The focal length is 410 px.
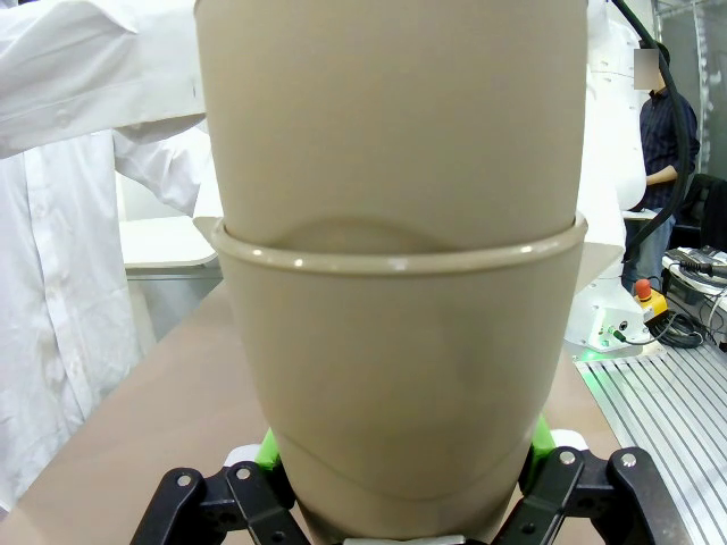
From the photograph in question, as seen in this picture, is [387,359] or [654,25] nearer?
[387,359]

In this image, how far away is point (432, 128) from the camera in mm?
51

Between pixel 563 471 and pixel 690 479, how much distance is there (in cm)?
57.2

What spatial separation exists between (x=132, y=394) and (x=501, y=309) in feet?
1.735

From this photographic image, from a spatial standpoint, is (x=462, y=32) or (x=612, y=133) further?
(x=612, y=133)

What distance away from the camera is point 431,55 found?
47 mm

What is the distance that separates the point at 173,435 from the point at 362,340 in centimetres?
42.2

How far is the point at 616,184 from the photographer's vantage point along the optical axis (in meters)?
0.603

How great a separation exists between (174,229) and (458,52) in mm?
1529

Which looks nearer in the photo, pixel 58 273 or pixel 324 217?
pixel 324 217

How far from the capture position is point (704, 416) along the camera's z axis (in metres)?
0.507

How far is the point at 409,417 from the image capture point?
0.228 feet

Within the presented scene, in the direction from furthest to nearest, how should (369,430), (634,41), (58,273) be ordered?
(634,41)
(58,273)
(369,430)

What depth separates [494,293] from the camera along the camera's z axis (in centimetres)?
6.0

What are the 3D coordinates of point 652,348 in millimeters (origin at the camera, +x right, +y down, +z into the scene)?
(622, 148, 727)

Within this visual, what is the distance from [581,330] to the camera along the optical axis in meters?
0.759

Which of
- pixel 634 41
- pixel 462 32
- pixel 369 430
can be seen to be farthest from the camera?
pixel 634 41

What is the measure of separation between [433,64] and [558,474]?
0.091 metres

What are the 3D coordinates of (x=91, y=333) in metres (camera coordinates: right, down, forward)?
(-0.371, 0.074, 0.474)

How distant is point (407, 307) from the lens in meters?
0.060

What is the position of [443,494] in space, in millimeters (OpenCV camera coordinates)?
(17, 46, 79)

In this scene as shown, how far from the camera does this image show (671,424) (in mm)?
513

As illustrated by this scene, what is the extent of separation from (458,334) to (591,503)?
0.065 meters
